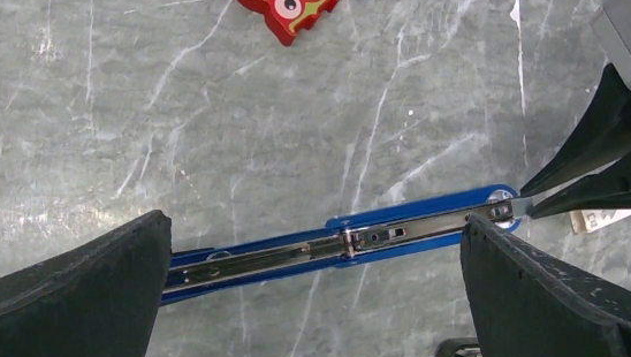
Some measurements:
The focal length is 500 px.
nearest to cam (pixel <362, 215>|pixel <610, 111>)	pixel <610, 111>
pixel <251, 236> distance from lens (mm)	314
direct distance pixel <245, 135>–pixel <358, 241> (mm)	99
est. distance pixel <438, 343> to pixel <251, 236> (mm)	149
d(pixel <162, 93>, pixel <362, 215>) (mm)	150
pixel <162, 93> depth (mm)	309
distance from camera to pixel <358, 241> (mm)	318
